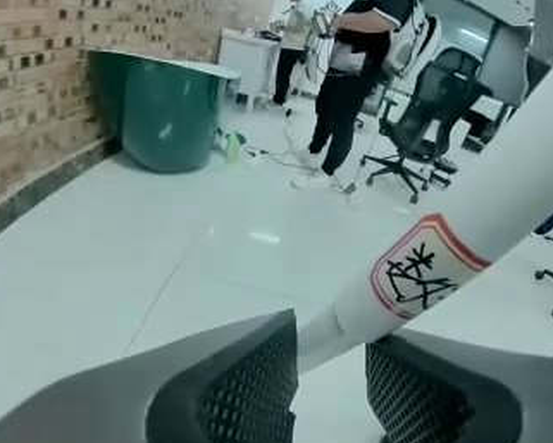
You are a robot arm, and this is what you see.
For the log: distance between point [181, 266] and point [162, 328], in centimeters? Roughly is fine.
26 cm
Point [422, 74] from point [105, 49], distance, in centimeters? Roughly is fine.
189 cm
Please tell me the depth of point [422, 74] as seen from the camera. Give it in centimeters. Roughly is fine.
134 cm
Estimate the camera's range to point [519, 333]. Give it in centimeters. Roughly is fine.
91 cm
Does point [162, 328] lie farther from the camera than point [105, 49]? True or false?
false
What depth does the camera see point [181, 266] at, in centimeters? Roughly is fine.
101 cm
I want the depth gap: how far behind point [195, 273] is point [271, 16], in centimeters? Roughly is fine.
236 cm
